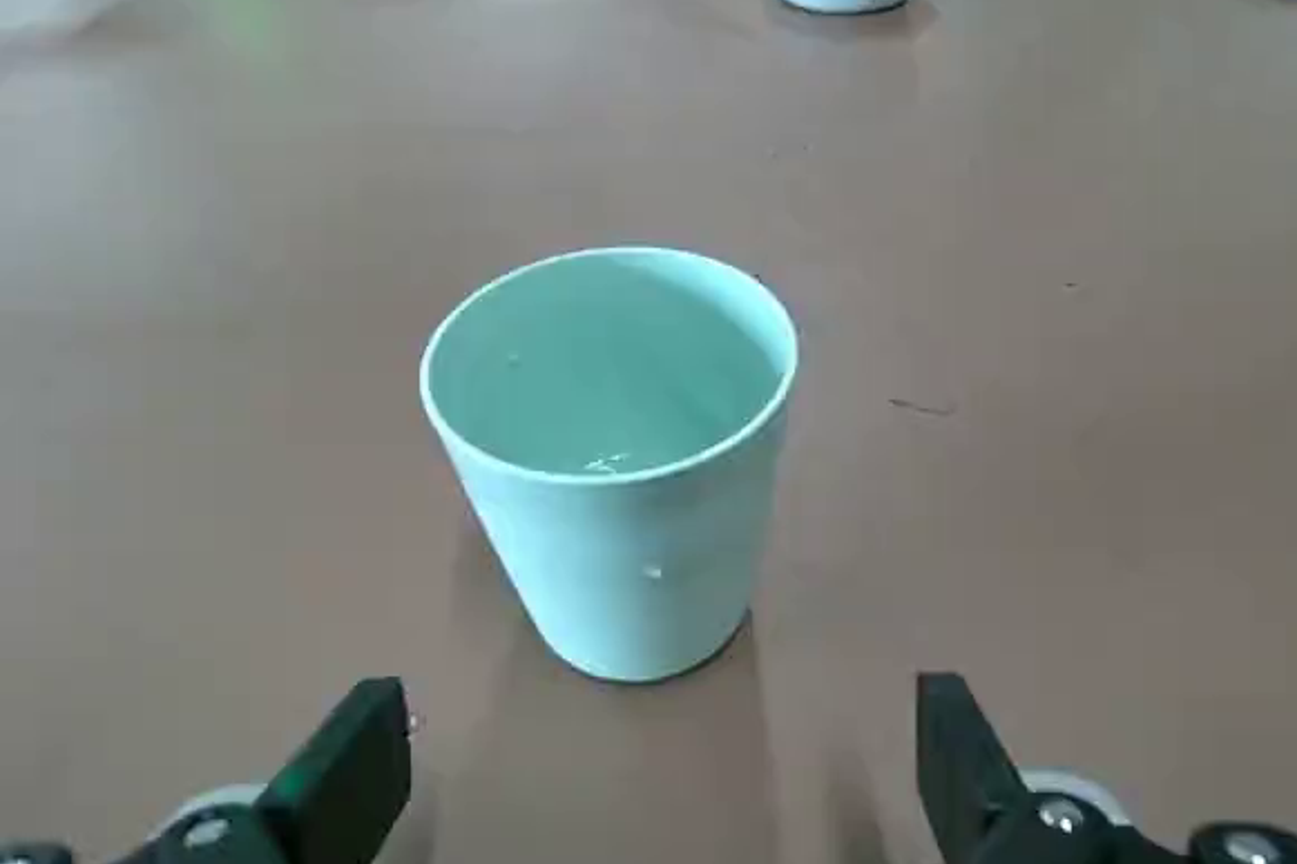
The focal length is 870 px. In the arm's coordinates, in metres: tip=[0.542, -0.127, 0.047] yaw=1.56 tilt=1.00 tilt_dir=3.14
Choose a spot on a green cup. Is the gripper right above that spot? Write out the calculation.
Green cup: at (615, 454)
Spot straight below the gripper: (683, 802)
Offset right in the picture ≈ -0.020 m
Offset up in the picture ≈ 0.087 m
Picture right, in the arm's axes = (cos(yaw), sin(yaw)) = (cos(1.56), sin(1.56)) = (0.011, 1.000)
Picture up, in the arm's axes = (-sin(yaw), cos(yaw)) = (-1.000, 0.011)
Move = offset right · picture right + offset up · picture up = -0.020 · (0.011, 1.000) + 0.087 · (-1.000, 0.011) = (-0.087, -0.019) m
New position = tip + move = (0.542, -0.127) + (-0.087, -0.019) = (0.455, -0.146) m
Length of the move = √((-0.087)² + (-0.019)²) = 0.089 m
Lined up (within 0.02 m)? 0.089 ≥ 0.02, so no
